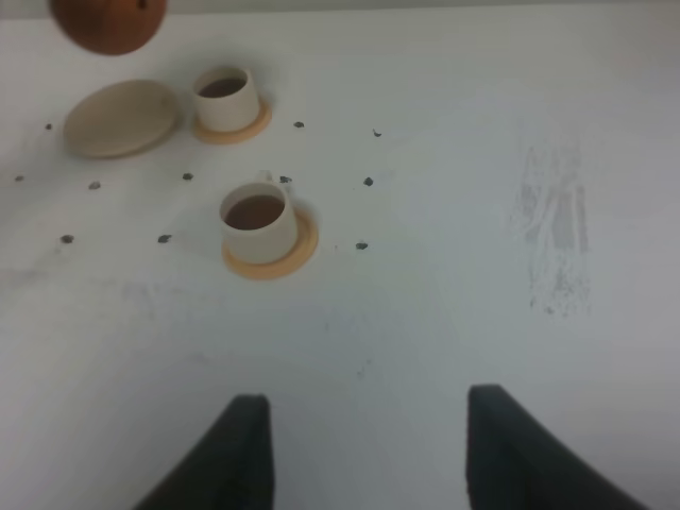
Looking at the spot at (355, 133) and the spot at (200, 47), the one further back is the spot at (200, 47).
Looking at the spot at (82, 418) and the spot at (506, 18), the one further back is the spot at (506, 18).
Looking at the spot at (639, 92) and the spot at (649, 336), the one further back is the spot at (639, 92).
